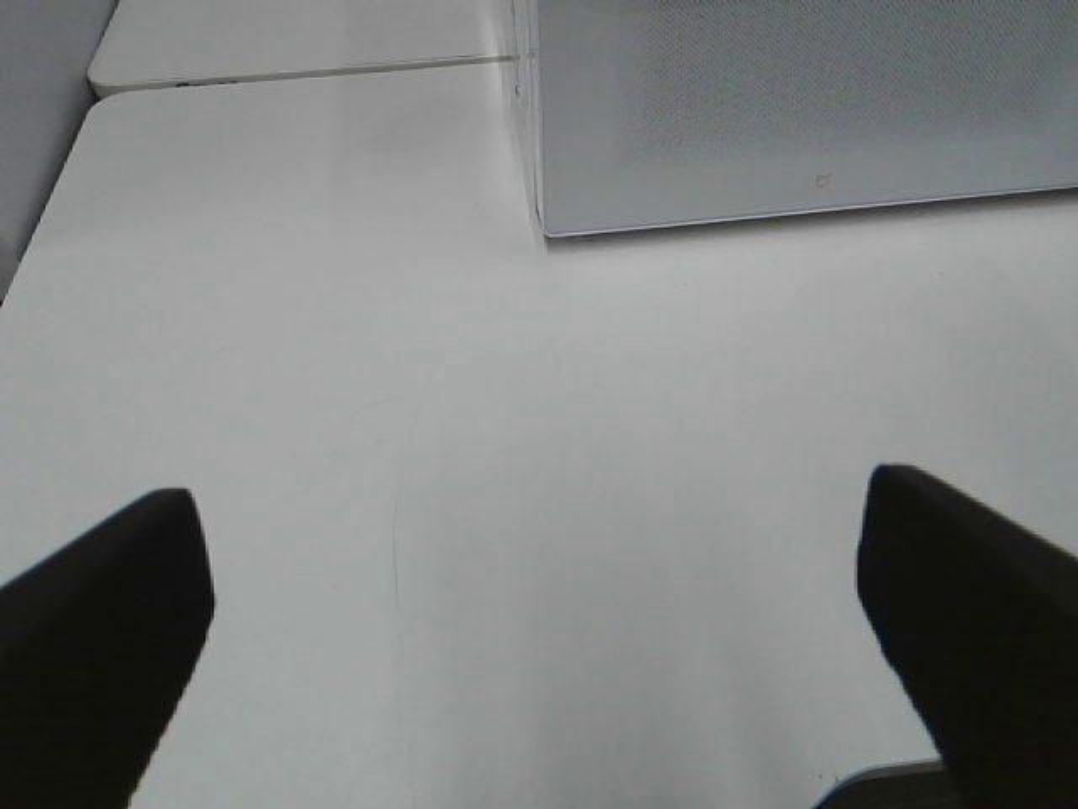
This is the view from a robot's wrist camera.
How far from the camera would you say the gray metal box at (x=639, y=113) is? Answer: 453 mm
